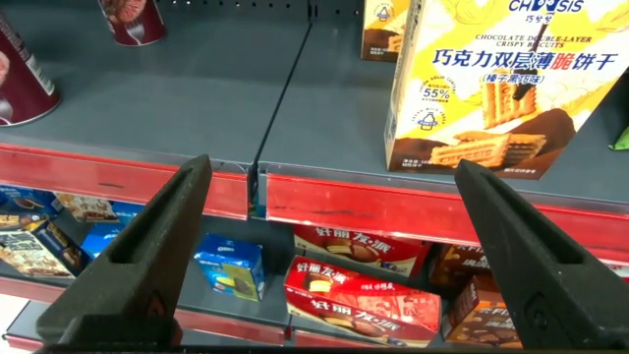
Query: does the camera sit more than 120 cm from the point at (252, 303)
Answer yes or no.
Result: No
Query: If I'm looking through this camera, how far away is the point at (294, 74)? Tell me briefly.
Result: I'd estimate 35.7 cm.
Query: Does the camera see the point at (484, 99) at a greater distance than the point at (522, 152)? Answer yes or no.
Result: No
